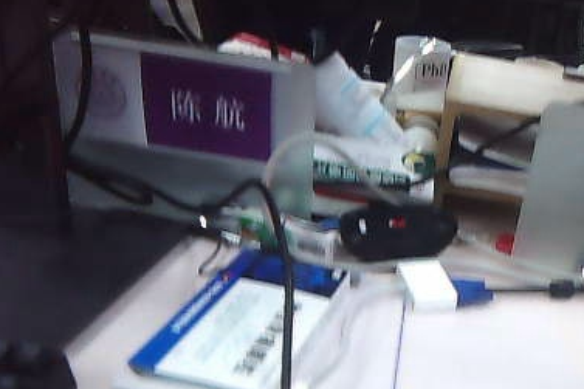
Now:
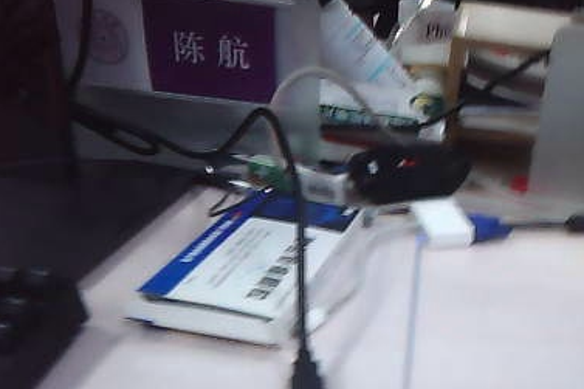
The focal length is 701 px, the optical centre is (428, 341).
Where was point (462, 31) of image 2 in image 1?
[455, 94]
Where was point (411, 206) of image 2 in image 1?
[398, 266]
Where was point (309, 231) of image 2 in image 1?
[296, 297]
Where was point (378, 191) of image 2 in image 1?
[367, 252]
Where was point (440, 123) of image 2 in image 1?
[430, 182]
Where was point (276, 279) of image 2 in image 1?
[262, 352]
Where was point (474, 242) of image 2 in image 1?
[459, 306]
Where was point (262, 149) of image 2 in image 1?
[254, 205]
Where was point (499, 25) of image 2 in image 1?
[492, 88]
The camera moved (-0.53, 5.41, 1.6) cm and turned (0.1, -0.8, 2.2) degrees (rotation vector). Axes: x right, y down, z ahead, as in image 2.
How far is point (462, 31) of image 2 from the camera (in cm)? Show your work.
Same point in image 1: (455, 94)
Lens distortion: small
With the camera's turn undone = (455, 94) rotated by (-0.1, 0.8, -2.2) degrees = (455, 94)
Parallax in y = 94 - 31 = 63 px
Pixels from centre = 94 - 341 = -247 px
Depth = (focal length * move down - pixels from centre * move ahead) / parallax = (701 * 5.41 - (-247) * 1.6) / 63 = (3792.41 - (-395.2)) / 63 = 4187.61 / 63 = 66.5 cm
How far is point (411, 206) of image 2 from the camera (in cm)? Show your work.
Same point in image 1: (398, 266)
Lens distortion: small
With the camera's turn undone = (398, 266) rotated by (-0.1, 0.8, -2.2) degrees = (405, 268)
Parallax in y = 268 - 206 = 62 px
Pixels from centre = 268 - 341 = -73 px
Depth = (focal length * move down - pixels from centre * move ahead) / parallax = (701 * 5.41 - (-73) * 1.6) / 62 = (3792.41 - (-116.8)) / 62 = 3909.21 / 62 = 63.1 cm
